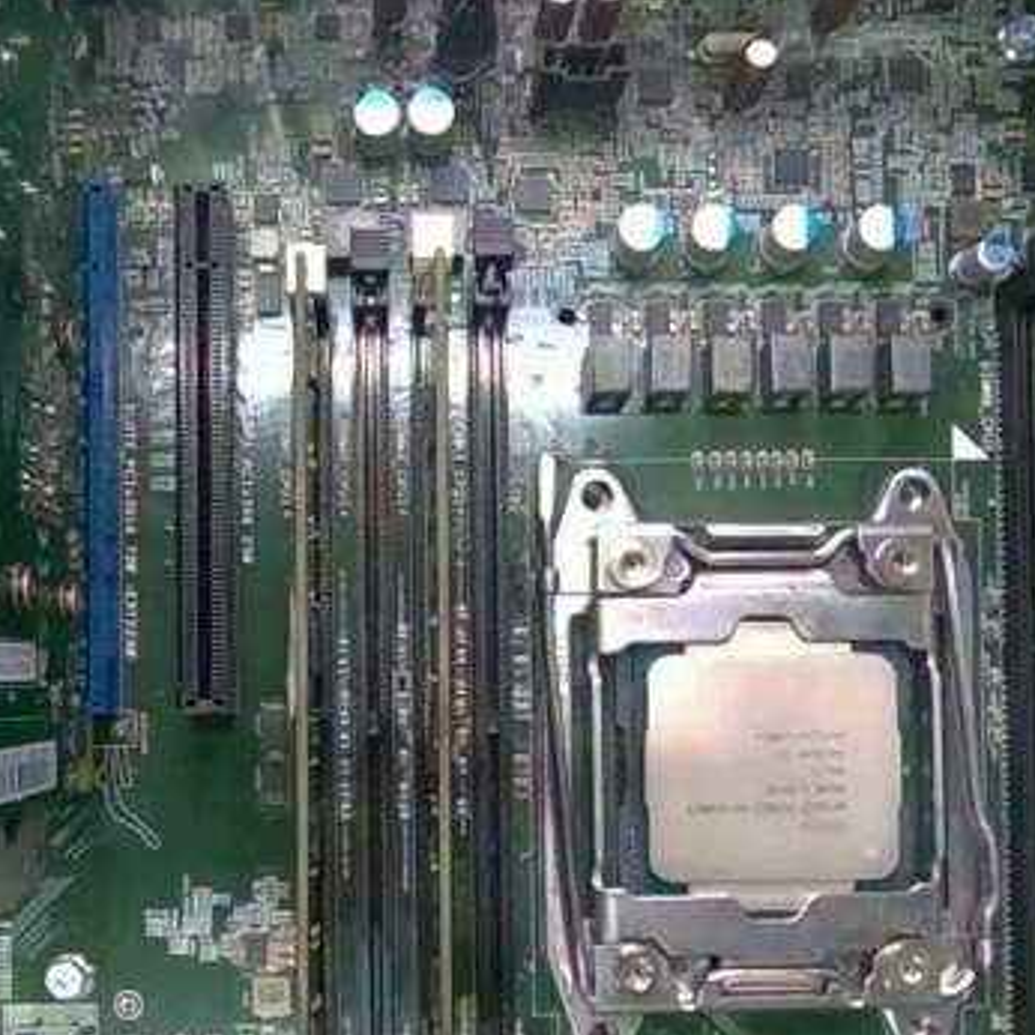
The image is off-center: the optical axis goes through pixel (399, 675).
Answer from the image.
[request] Determine the 3D coordinates of the processor chip in the camera frame, defined as x right, y down, z forward, and express them in inches.
[reply] (2.5, 0.5, 7.9)
